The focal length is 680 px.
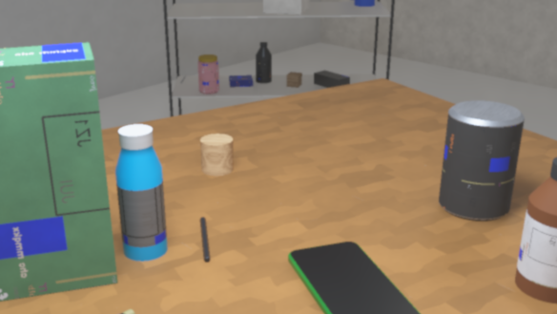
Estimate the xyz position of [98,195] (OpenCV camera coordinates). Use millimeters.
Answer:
(-150, 32, 563)

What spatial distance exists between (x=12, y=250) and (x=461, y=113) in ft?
1.46

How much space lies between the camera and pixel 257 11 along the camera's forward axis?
2.49 meters

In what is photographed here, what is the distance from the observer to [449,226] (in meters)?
0.70

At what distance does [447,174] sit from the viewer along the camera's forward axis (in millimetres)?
717

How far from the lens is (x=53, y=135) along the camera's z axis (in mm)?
533

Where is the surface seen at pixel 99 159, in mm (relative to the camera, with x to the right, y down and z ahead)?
(-146, 2, 552)

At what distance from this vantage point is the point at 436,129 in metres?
0.97

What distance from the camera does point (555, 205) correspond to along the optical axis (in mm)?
553

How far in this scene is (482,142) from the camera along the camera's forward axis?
26.74 inches

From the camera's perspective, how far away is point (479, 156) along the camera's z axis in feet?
2.25

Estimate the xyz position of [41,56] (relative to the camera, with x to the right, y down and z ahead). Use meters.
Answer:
(-0.185, -0.078, 0.527)

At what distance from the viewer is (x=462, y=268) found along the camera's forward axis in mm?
628
